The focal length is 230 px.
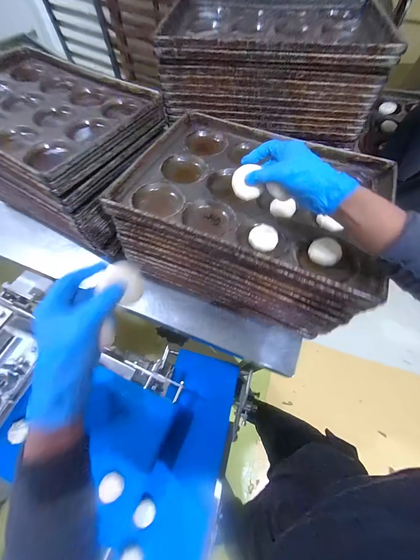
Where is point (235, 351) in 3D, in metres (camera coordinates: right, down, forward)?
(0.070, 0.196, 0.627)

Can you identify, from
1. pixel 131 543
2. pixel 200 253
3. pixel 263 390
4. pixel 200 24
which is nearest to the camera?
pixel 200 253

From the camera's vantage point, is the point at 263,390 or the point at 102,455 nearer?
the point at 102,455

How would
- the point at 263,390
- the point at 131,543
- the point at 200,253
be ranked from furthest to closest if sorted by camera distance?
the point at 263,390 → the point at 131,543 → the point at 200,253

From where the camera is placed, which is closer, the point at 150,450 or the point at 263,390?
the point at 150,450

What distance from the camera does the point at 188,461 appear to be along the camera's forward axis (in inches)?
25.46

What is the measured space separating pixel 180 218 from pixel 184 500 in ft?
2.375

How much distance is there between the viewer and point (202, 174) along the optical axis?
0.522 meters

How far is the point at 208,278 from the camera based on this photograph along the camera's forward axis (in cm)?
53.5

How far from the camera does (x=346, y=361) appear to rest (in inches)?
52.15

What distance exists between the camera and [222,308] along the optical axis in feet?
2.093

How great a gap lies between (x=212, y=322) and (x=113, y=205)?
0.378 metres

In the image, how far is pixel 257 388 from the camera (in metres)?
1.218

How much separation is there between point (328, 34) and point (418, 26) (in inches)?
67.48

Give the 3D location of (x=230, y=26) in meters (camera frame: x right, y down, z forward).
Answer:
(0.054, -0.675, 0.607)

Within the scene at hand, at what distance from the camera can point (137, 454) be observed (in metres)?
0.593

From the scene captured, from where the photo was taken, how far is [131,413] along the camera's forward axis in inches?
24.45

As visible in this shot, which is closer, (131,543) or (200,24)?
(131,543)

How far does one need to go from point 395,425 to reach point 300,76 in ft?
5.077

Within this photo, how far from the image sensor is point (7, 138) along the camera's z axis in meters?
0.515

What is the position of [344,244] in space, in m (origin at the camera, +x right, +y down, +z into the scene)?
(0.241, -0.064, 0.410)

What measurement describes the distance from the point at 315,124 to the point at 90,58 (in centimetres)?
229.8

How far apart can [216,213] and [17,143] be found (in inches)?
19.05
